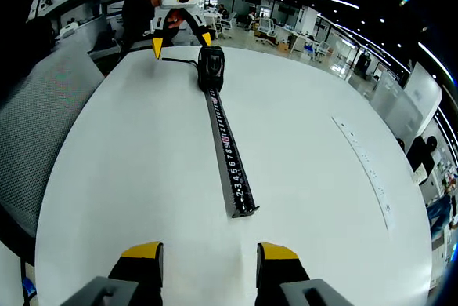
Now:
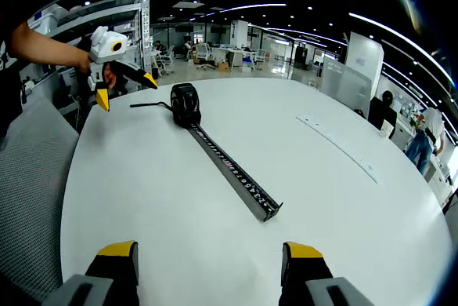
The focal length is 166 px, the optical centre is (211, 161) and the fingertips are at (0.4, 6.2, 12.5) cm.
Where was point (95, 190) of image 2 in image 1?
[96, 136]
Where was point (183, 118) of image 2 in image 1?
[204, 80]
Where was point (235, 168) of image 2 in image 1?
[230, 147]
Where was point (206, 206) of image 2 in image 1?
[188, 180]
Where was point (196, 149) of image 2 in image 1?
[203, 116]
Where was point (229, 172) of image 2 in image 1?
[221, 149]
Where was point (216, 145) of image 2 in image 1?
[224, 117]
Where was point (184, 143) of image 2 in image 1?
[195, 106]
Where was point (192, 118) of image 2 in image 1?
[211, 82]
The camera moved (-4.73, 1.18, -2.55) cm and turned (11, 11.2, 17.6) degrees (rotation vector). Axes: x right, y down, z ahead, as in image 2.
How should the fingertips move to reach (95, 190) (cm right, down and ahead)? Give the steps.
Same point in image 1: (96, 136)
Lens distortion: too large to triangulate
Estimated depth ≈ 19.1 cm
Right of the camera ≈ -16.4 cm
Down from the camera ≈ 4.0 cm
Offset = (right, down, depth) − fingertips = (-16.4, 4.0, 19.1) − (0.4, 6.2, 12.5) = (-16.8, -2.2, 6.6) cm
Would the fingertips close on that exact spot? no
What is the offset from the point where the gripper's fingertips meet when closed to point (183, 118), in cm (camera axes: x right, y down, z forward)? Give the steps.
Same point in image 1: (204, 80)
Lens distortion: small
With the camera's turn undone = (204, 80) rotated by (-11, -11.2, -17.6) degrees = (154, 124)
Shift in x = 154 − 183 = -29 px
Pixels from centre = 154 − 211 = -57 px
Depth = (focal length × move right − pixels from centre × move ahead) ÷ shift = (166 × (-4.73) − (-57) × (-2.55)) ÷ (-29) = (-785.18 − 145.35) ÷ (-29) = -930.53 ÷ (-29) = 32.1 cm
Right of the camera ≈ -5.7 cm
Down from the camera ≈ -8.8 cm
Offset = (right, down, depth) − fingertips = (-5.7, -8.8, 32.1) − (0.4, 6.2, 12.5) = (-6.1, -15.0, 19.6) cm
Would the fingertips close on that exact spot? no
